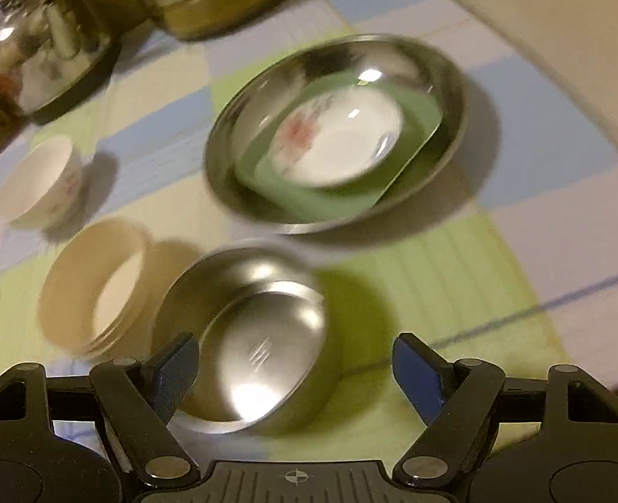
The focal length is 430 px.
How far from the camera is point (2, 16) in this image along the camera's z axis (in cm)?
51.3

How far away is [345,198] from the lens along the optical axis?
0.311 metres

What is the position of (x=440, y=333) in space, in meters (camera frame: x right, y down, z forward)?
(0.075, 0.047, 0.241)

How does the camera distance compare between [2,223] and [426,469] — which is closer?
[426,469]

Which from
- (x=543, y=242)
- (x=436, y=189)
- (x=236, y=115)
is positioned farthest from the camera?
(x=236, y=115)

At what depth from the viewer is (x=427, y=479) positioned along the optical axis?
5.6 centimetres

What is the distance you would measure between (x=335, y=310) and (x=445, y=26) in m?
0.315

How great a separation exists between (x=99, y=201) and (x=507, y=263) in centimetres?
40.0

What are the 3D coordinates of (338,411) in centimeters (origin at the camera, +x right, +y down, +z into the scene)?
(1.7, 9.1, 23.7)

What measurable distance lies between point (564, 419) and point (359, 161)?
277mm

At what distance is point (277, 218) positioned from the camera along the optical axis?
12.07 inches

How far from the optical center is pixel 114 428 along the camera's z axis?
67mm

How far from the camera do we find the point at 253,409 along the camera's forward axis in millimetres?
250

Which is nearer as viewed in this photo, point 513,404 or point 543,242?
point 513,404

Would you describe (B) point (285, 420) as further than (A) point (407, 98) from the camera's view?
No

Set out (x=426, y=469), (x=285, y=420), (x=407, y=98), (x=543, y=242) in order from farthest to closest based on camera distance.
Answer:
(x=407, y=98) > (x=543, y=242) > (x=285, y=420) > (x=426, y=469)

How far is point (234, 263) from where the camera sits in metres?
0.268

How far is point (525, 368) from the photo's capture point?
0.212 metres

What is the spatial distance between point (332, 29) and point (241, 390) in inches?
15.65

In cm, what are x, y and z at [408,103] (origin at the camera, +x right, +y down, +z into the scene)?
(8.1, -11.8, 33.4)

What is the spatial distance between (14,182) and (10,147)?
284 millimetres

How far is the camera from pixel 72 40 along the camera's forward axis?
53.0 centimetres

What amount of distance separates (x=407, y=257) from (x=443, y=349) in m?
0.066
